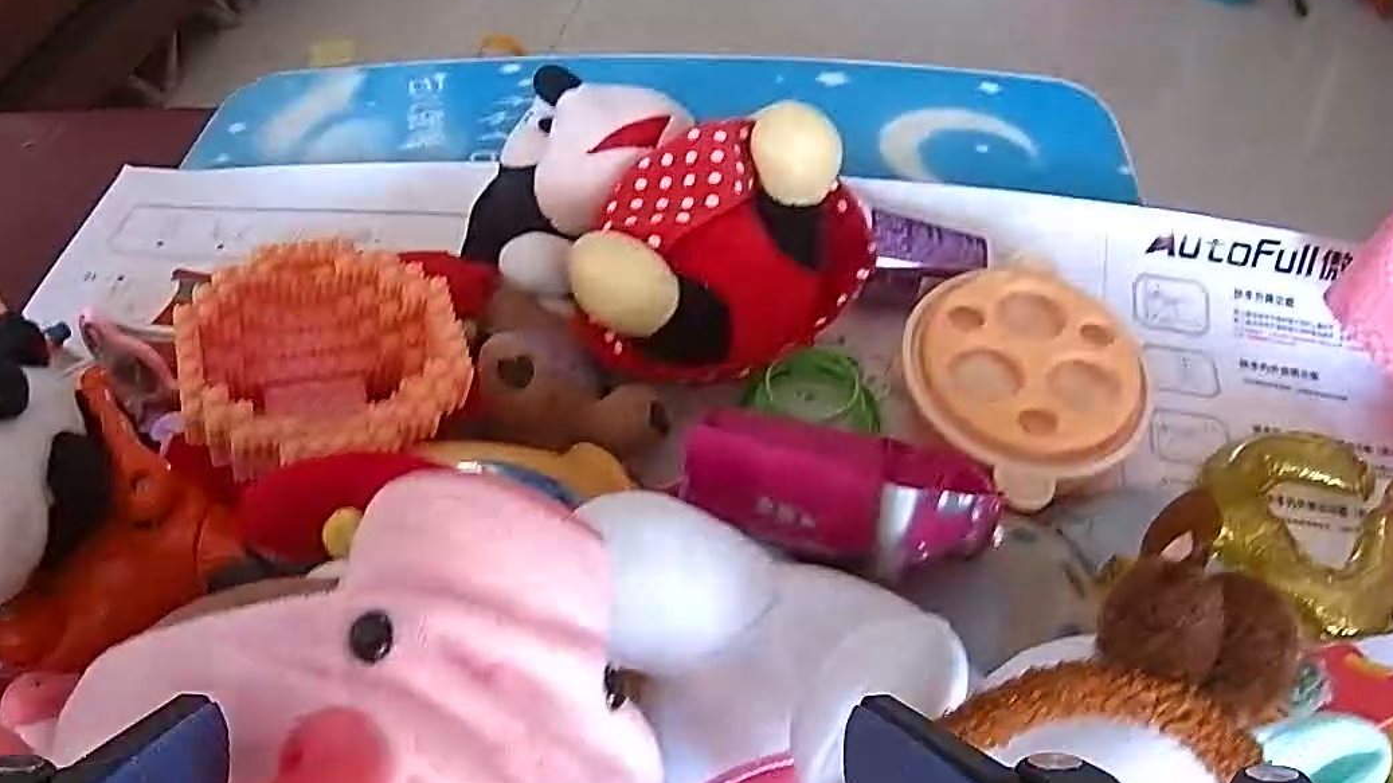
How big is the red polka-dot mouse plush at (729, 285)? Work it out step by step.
True size ≈ 9.8 cm
Endpoints: (679, 135), (757, 369)
Size in the image = sqrt((757 - 679)^2 + (369 - 135)^2) = 247 px
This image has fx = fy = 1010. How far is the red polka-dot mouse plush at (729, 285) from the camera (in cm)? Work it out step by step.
Depth = focal length * true size / size in the image = 1010 * 9.8 / 247 = 40.1 cm
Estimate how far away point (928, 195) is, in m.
0.45
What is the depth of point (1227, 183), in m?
1.12
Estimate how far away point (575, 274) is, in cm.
36.2
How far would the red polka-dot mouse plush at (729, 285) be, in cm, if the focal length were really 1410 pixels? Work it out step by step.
Depth = focal length * true size / size in the image = 1410 * 9.8 / 247 = 55.9 cm
